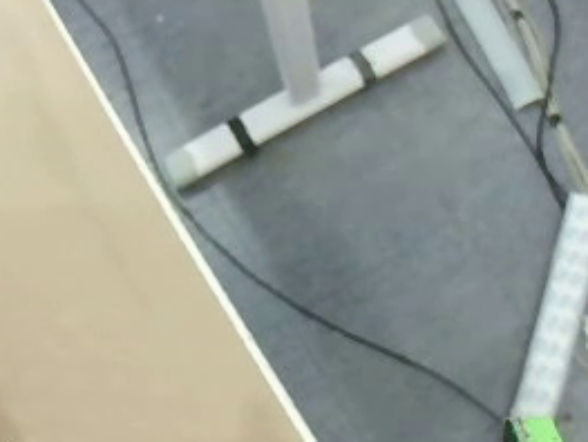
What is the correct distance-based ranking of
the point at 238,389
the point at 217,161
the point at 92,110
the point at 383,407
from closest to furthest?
1. the point at 238,389
2. the point at 92,110
3. the point at 383,407
4. the point at 217,161

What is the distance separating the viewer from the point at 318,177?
1.284 meters

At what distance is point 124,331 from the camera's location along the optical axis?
0.324 metres

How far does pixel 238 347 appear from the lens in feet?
1.038

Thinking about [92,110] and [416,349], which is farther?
[416,349]

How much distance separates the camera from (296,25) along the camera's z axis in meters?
1.092

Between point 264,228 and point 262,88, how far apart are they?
24.6cm

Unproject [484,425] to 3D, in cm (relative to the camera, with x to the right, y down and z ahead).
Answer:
(27.9, 29.6, 113.8)

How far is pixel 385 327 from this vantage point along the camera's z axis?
1.198 metres

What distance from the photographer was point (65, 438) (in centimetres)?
31.3

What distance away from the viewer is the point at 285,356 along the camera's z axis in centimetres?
120.3

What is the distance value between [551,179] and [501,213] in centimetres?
9.9

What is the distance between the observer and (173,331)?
0.321 metres

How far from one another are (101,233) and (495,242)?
961mm

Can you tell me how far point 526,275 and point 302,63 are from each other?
1.515ft

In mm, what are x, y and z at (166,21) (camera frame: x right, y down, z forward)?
(-226, -359, 1410)

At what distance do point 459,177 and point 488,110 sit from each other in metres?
0.128

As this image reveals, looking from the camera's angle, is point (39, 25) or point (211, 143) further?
point (211, 143)

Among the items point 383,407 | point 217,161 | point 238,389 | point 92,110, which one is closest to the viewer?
point 238,389

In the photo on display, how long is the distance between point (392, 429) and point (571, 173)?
1.609 ft

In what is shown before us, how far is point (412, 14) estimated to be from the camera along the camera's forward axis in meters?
1.358

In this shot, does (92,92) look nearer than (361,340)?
Yes

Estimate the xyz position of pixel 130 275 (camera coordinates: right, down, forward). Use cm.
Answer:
(-6.7, 2.2, 33.0)
